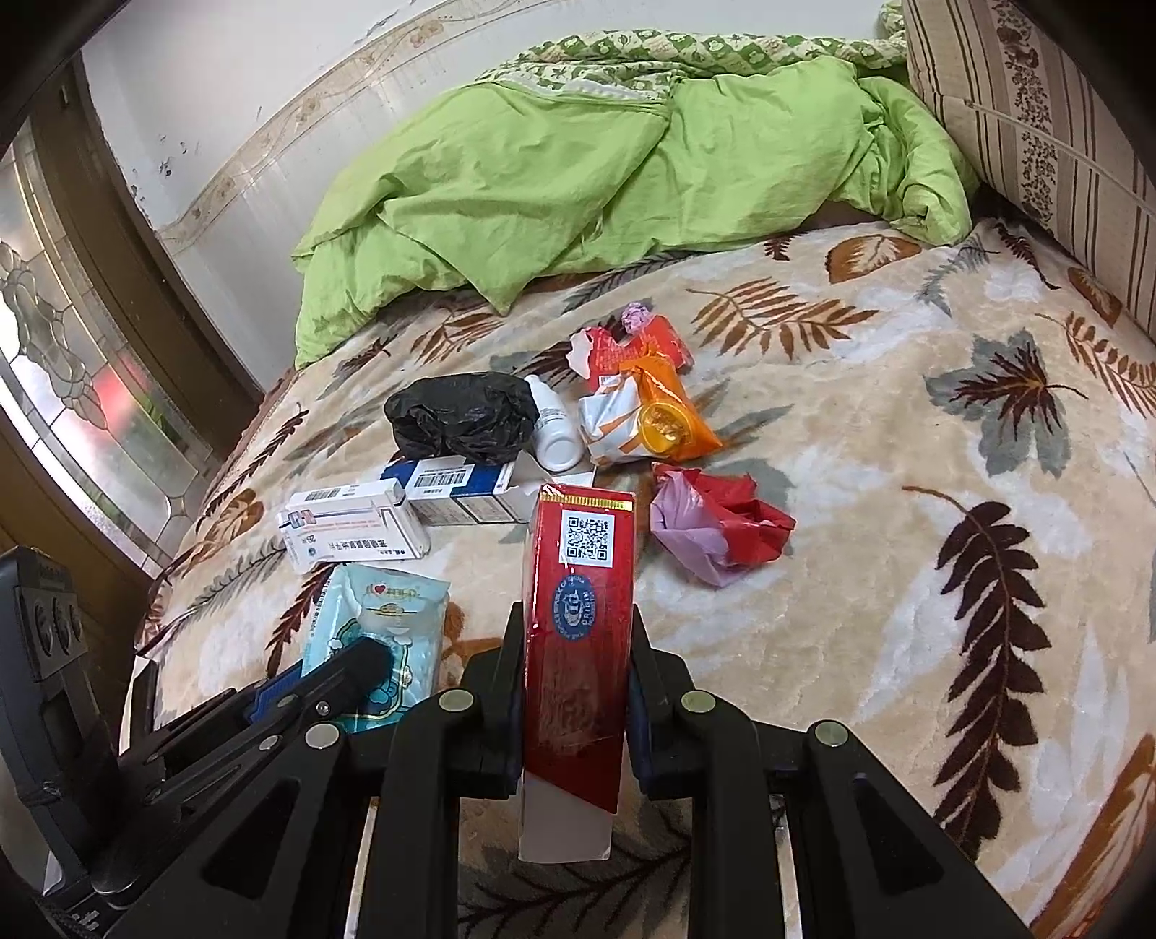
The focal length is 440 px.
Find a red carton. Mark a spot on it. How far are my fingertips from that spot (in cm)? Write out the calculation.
Where the fingertips would meet: at (574, 620), depth ~ 12.9 cm
Red carton: at (582, 615), depth ~ 9.5 cm
Forward = object depth - fingertip depth = 9.5 - 12.9 = -3.4 cm
Right of the fingertips ~ 0.2 cm
Down from the fingertips ~ -1.1 cm
Distance = sqrt(forward**2 + right**2 + down**2) = sqrt((-3.4)**2 + 0.2**2 + (-1.1)**2) = 3.6 cm
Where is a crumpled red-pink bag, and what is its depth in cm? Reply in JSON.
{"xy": [716, 531], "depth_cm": 16.2}
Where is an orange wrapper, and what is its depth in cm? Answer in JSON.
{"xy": [651, 423], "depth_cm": 22.5}
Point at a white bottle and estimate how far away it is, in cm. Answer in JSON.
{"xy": [553, 427], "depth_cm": 26.4}
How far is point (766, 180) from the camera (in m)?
0.380
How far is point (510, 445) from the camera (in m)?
0.230
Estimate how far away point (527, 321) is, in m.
0.446
